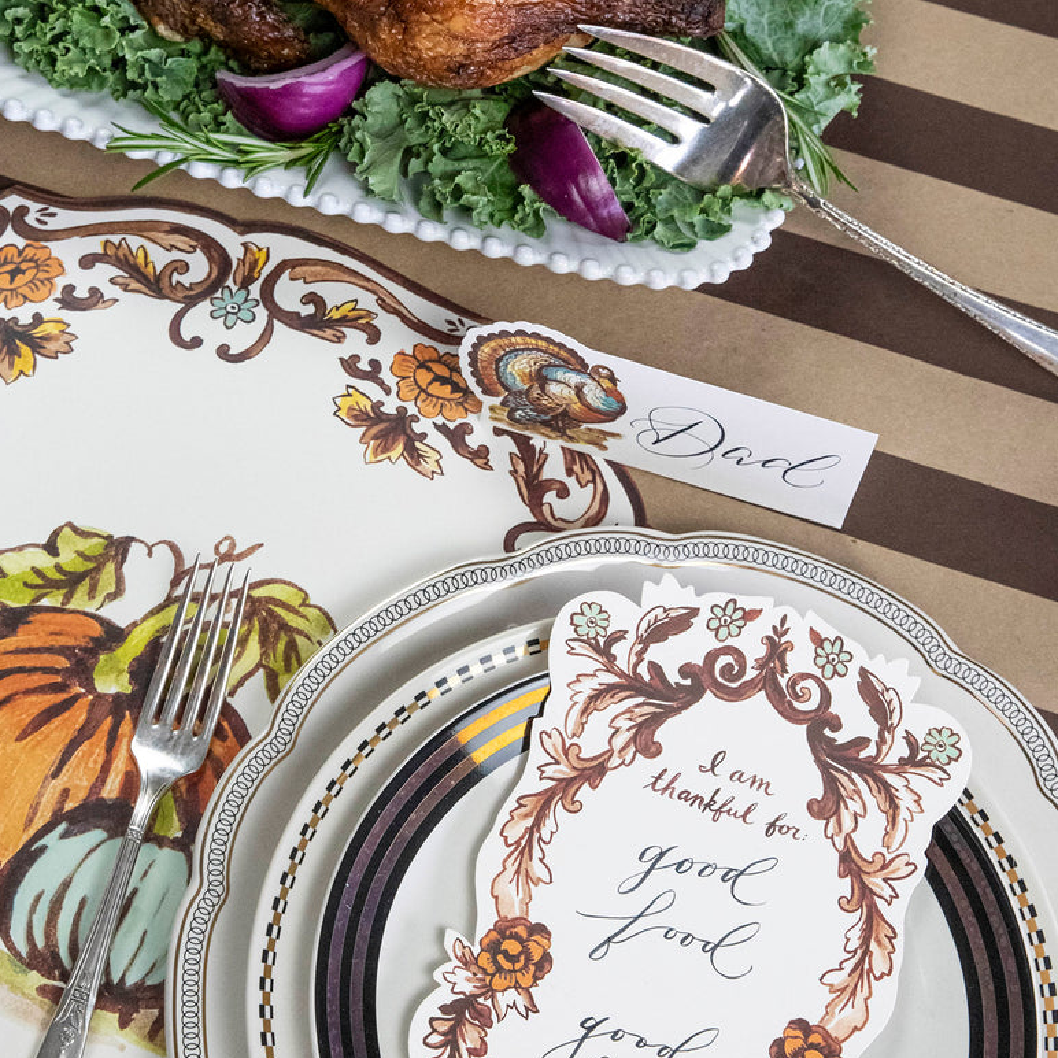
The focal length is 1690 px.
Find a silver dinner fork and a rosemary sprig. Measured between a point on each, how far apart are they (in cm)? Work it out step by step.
Silver dinner fork: pixel (158, 766), depth: about 48.4 cm
Rosemary sprig: pixel (225, 148), depth: about 48.4 cm
Difference in the image plane: about 17.9 cm
Depth difference = 48.4 - 48.4 = 0.0 cm
Distance = sqrt(difference in the image plane^2 + depth difference^2) = sqrt(17.9^2 + 0.0^2) = 17.9 cm
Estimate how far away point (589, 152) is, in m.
0.47
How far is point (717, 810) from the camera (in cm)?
45.9
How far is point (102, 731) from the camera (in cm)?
49.4
